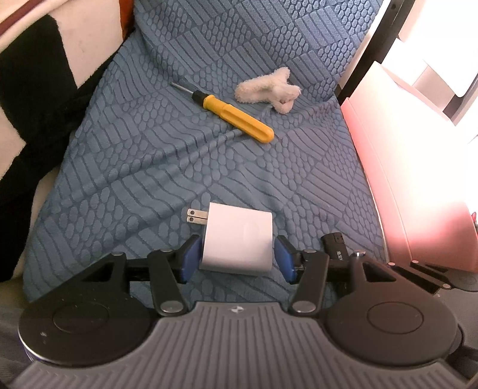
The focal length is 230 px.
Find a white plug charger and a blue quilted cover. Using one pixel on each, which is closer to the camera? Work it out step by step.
White plug charger: at (239, 236), depth ≈ 13.8 cm
Blue quilted cover: at (179, 156), depth ≈ 21.4 cm
Depths: 13.8 < 21.4
Closer: white plug charger
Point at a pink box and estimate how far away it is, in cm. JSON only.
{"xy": [412, 185], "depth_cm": 21.3}
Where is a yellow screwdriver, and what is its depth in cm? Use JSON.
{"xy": [233, 117], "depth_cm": 25.1}
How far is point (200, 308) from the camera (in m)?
0.06
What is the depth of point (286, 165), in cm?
24.7
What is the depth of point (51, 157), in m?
0.16
